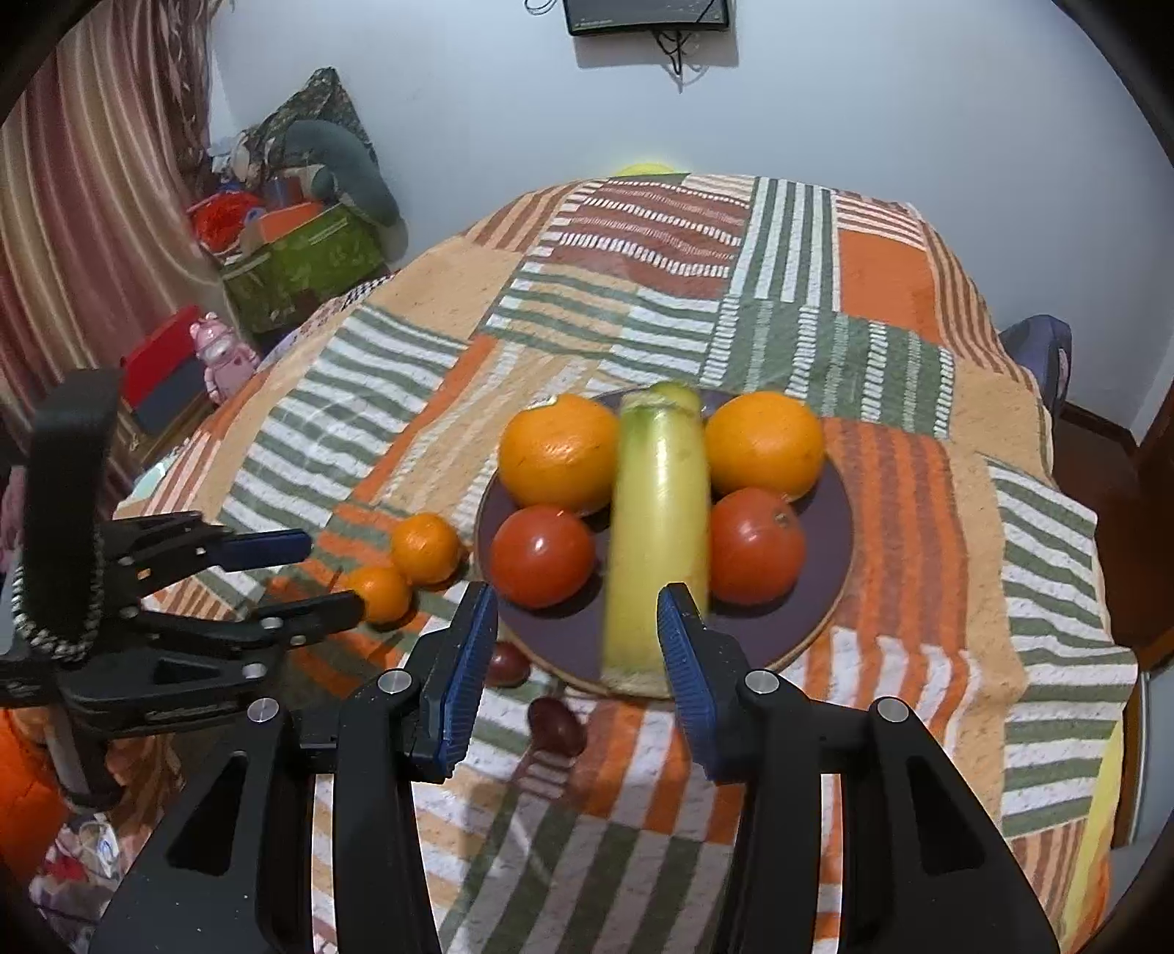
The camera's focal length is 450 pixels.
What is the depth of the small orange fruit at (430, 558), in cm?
22.5
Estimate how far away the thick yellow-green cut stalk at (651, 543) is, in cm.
16.5
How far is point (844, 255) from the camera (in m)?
0.365
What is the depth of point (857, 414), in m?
0.300
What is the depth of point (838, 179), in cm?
81.8
